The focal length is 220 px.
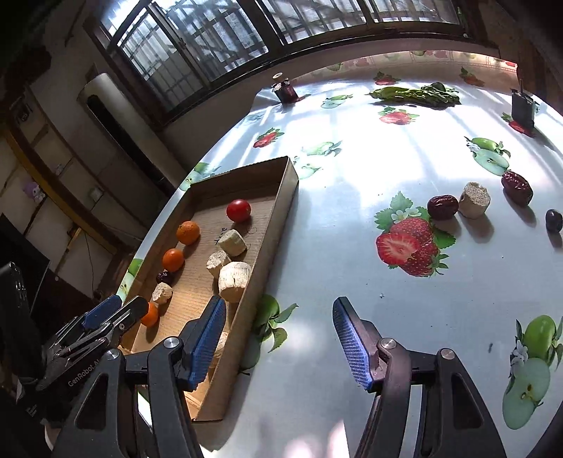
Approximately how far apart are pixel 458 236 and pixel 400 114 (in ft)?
0.863

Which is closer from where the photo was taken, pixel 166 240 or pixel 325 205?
pixel 325 205

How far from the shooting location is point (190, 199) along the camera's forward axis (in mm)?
358

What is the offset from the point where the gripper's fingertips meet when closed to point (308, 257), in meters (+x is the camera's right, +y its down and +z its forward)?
(0.028, -0.023, 0.074)

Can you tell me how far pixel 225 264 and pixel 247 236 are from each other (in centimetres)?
5.1

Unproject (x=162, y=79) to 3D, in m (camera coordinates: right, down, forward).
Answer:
(-1.061, -1.507, 1.345)

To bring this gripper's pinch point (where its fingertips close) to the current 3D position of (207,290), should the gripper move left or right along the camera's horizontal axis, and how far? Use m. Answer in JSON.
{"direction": "left", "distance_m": 0.081}

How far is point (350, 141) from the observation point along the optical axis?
0.286 meters

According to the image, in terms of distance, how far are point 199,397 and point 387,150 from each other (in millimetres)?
355

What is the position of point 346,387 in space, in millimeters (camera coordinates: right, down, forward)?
(48, 100, 121)

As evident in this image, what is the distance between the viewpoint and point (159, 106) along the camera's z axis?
154.4cm

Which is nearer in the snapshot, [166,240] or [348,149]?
[348,149]

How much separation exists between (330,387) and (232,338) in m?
0.082

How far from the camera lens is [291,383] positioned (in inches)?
5.49

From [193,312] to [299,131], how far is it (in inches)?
14.20

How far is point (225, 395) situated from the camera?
0.458 feet

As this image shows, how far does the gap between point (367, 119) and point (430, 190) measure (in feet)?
0.666

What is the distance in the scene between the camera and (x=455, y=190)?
16.3 centimetres

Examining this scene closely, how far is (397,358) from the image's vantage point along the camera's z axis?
0.064m

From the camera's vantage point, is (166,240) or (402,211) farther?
(166,240)

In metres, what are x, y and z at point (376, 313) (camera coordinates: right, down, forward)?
(0.074, 0.053, 0.144)

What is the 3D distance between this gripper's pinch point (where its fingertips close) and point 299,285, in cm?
6.3

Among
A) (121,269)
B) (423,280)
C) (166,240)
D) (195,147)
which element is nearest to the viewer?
(423,280)

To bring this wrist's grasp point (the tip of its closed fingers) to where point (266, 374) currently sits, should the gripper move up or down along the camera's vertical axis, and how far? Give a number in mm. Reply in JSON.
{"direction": "down", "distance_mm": 69}

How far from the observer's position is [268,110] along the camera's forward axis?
22.52 inches

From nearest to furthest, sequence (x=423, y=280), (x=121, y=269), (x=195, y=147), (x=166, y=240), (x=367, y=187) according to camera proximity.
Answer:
(x=423, y=280) → (x=367, y=187) → (x=166, y=240) → (x=121, y=269) → (x=195, y=147)

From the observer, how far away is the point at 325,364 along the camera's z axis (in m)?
0.139
